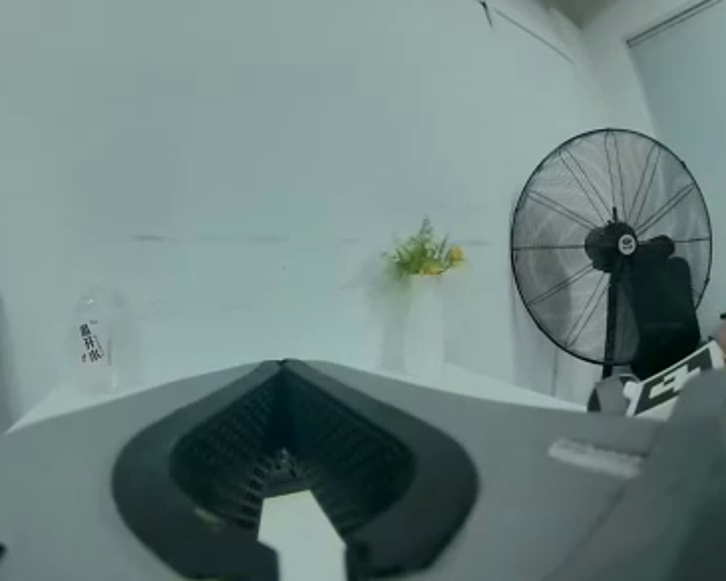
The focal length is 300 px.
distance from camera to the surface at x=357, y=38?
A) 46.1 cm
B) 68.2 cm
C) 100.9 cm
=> B
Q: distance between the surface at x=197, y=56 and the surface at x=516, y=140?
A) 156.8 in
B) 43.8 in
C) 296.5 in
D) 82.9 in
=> B
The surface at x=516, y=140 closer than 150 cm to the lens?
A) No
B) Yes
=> B
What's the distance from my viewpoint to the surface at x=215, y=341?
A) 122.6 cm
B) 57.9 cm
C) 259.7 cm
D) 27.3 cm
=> B
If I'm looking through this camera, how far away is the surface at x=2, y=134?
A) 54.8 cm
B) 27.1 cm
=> B
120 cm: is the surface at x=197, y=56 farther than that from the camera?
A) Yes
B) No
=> B
